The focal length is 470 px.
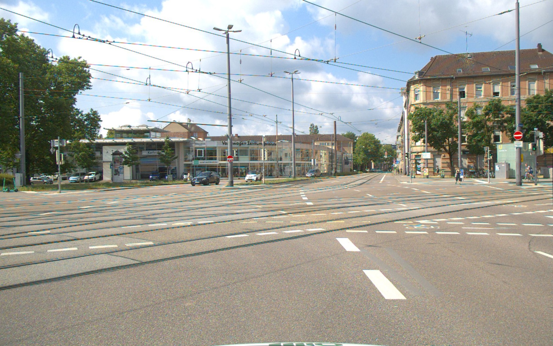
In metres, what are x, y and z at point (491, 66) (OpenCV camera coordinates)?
(34.36, -16.06, 75.90)

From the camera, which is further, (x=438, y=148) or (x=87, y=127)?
(x=438, y=148)

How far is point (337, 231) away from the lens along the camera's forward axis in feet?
35.5

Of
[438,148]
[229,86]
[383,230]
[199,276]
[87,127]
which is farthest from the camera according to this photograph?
[438,148]

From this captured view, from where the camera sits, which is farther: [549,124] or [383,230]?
[549,124]

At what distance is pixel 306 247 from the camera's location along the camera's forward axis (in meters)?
8.73

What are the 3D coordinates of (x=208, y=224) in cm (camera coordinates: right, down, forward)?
(-201, 142, 1286)

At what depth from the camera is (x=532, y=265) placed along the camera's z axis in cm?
726

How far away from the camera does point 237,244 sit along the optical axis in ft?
29.9

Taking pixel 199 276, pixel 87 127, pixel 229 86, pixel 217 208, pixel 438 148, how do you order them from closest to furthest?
1. pixel 199 276
2. pixel 217 208
3. pixel 229 86
4. pixel 87 127
5. pixel 438 148

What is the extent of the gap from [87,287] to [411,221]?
9.08m

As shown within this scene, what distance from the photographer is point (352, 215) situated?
1437 cm

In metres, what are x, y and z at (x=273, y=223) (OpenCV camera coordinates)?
(-0.21, 1.37, 12.58)

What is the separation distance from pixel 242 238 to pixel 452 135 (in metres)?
63.2

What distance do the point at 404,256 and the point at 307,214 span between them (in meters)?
7.41

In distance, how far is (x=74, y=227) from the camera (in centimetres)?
1238

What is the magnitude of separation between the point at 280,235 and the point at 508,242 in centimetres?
467

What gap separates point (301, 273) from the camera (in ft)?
21.9

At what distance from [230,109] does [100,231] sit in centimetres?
3163

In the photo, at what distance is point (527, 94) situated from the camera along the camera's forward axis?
73654mm

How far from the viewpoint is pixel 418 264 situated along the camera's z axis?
24.0ft

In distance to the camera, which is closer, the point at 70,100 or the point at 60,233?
the point at 60,233

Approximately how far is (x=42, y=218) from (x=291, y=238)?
9917 millimetres
